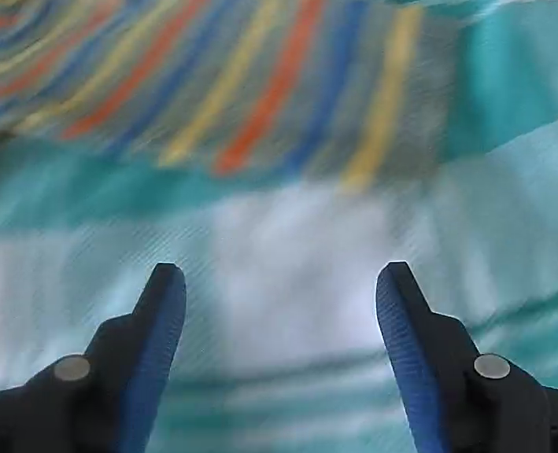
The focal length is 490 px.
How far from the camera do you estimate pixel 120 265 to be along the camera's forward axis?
20.6 cm

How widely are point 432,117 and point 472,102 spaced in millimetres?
22

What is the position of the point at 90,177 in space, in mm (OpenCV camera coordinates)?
(-96, -23, 232)

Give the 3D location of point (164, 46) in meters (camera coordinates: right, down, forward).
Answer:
(-0.068, -0.105, 0.267)

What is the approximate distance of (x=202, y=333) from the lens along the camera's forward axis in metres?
0.186

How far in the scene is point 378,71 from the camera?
22.5cm

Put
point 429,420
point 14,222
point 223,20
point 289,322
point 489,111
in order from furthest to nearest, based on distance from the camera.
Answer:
point 223,20 > point 14,222 > point 489,111 > point 289,322 > point 429,420

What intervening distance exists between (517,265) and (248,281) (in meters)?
0.105

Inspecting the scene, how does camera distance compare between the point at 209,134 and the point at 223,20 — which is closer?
the point at 209,134

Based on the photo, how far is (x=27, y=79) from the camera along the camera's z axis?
10.91 inches

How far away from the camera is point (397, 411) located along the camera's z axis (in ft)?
0.517

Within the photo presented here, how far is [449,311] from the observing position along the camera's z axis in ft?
0.557

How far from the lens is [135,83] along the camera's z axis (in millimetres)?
257

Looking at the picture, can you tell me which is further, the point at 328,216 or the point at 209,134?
the point at 209,134

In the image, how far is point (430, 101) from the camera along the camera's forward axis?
214mm

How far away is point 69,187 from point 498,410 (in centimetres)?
22.0

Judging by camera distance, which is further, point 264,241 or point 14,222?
point 14,222

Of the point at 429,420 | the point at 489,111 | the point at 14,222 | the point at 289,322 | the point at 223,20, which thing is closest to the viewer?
the point at 429,420

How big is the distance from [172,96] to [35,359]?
0.493 feet

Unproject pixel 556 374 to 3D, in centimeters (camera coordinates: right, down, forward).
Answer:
(9.6, 5.6, 14.5)

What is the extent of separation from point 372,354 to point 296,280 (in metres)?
0.042

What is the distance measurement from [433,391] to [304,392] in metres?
0.098

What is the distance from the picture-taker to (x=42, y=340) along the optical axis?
19.3cm
